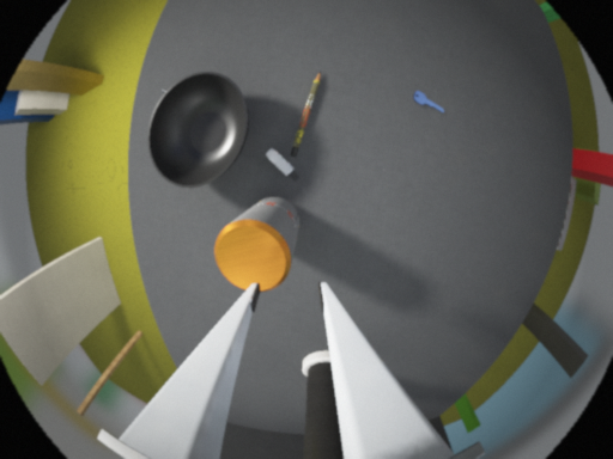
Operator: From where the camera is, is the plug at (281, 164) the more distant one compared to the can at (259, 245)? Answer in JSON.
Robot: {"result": true}
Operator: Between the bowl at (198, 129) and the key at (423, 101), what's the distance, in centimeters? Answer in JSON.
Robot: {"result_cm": 31.3}
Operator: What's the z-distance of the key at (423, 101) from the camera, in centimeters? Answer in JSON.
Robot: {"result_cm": 21.3}
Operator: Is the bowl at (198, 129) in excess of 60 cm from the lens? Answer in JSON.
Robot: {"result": false}
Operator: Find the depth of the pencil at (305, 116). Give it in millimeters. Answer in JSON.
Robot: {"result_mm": 226}
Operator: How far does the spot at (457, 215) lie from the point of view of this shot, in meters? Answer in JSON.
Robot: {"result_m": 0.264}
